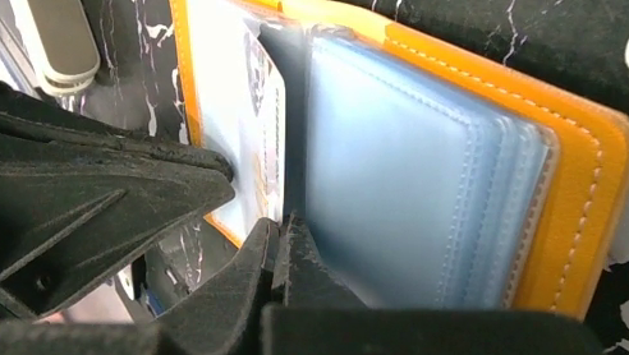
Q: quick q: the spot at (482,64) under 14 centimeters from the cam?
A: Yes.
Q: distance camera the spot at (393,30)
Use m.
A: 0.119 meters.
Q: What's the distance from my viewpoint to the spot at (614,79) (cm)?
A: It's about 8.9 centimeters away.
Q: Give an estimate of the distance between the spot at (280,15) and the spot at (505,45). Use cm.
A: About 6.7 centimeters.
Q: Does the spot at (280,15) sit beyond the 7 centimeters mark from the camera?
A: Yes.
